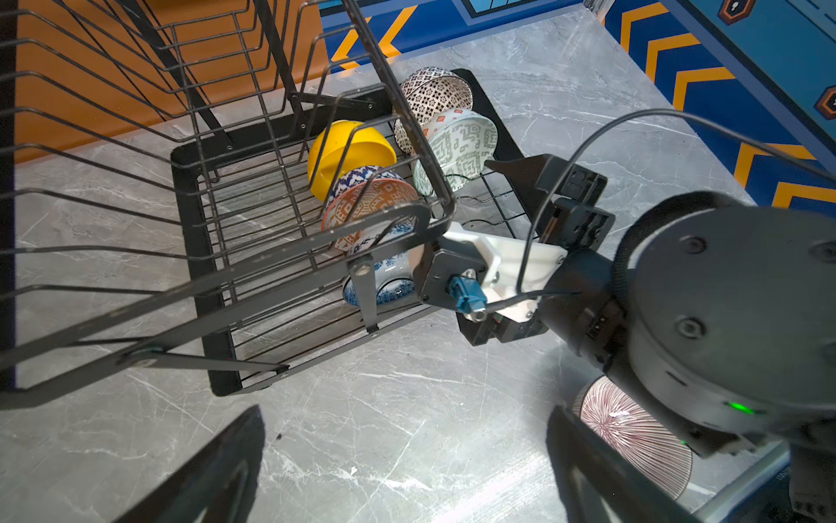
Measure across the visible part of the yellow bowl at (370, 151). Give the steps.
True span: about 9.2 cm
Edges: (308, 172), (381, 133)
Apparent span = sqrt((381 - 308)^2 + (172 - 133)^2) = 83 px
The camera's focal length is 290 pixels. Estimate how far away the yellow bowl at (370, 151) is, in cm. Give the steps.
Distance from the camera = focal length * true span / apparent span = 290 * 9.2 / 83 = 32.1 cm
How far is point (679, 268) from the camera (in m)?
0.101
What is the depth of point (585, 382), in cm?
36.3
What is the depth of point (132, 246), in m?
0.376
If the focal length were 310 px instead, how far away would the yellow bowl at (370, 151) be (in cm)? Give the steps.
Distance from the camera = focal length * true span / apparent span = 310 * 9.2 / 83 = 34.4 cm
